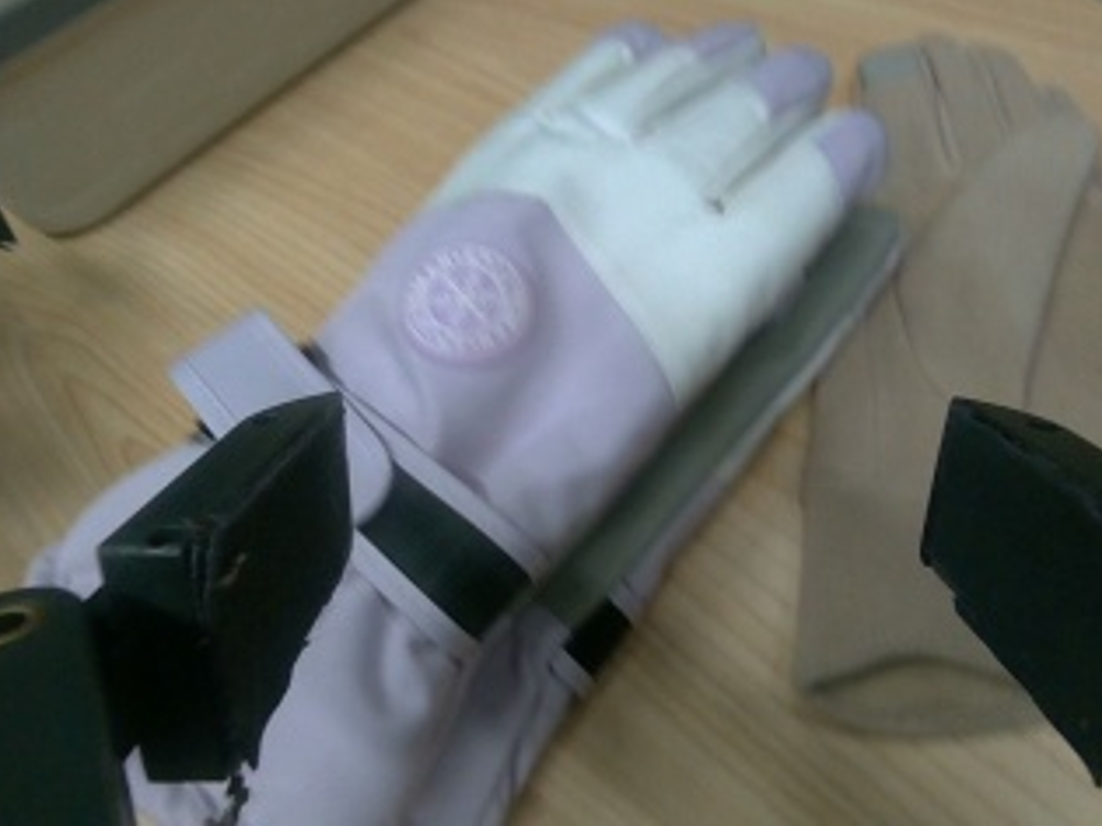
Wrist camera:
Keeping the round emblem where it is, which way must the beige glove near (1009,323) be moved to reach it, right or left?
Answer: Left.
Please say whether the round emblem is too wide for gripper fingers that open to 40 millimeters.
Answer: No.
